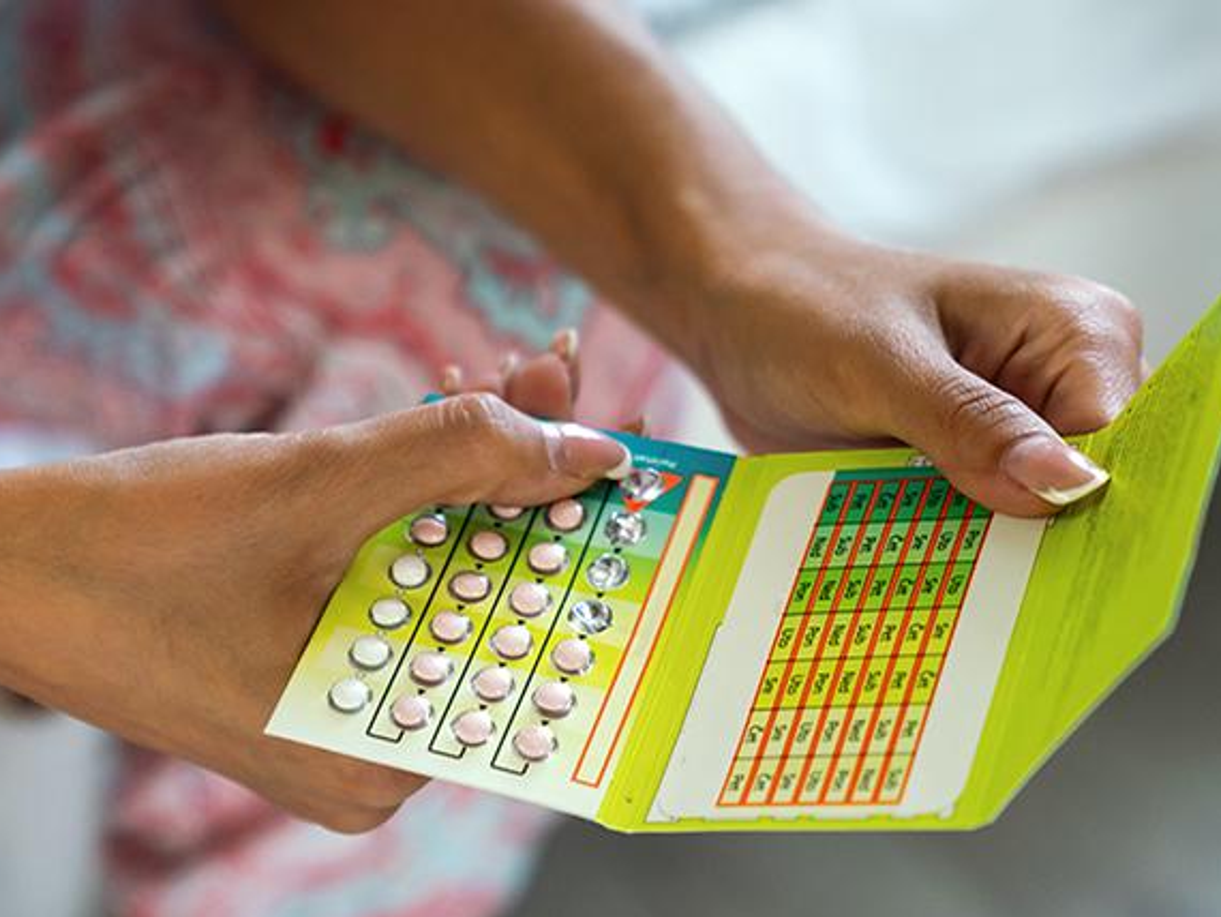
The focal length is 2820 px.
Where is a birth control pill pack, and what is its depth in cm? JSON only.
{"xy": [774, 624], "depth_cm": 56.3}
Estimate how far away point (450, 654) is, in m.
0.567
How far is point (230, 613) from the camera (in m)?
0.586
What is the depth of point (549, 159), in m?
0.719
